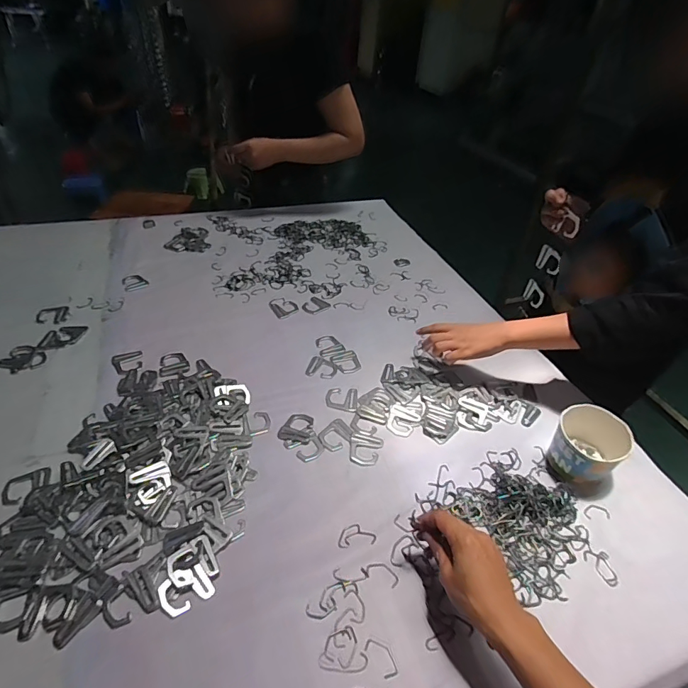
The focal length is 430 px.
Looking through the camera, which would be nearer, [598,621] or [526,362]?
[598,621]

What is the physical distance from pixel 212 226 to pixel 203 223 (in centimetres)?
3.0

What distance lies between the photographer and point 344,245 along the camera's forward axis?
1.134 metres

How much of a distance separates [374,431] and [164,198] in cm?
141.8

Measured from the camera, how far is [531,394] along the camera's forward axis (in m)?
0.771

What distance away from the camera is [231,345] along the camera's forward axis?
0.788 m

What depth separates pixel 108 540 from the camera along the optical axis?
500 mm

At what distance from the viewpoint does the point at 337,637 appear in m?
0.448

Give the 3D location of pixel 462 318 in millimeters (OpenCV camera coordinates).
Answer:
(252, -53, 915)

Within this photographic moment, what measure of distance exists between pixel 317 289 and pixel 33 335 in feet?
1.774

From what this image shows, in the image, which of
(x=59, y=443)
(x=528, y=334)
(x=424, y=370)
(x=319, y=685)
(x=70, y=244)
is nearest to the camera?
(x=319, y=685)

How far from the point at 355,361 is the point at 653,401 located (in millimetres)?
1236

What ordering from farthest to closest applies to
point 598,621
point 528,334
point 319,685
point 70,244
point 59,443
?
1. point 70,244
2. point 528,334
3. point 59,443
4. point 598,621
5. point 319,685

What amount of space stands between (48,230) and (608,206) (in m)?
1.260

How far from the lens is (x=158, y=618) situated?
1.469ft

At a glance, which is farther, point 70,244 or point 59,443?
point 70,244

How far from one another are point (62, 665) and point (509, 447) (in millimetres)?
593

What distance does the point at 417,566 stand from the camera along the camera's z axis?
1.680 ft

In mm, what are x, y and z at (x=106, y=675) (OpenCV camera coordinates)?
(-225, 315, 411)

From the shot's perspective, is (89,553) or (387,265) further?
(387,265)

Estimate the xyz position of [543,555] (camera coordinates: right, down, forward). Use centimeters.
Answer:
(24.6, 26.0, 53.2)

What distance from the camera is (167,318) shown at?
0.835 m

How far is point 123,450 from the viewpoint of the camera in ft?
1.910
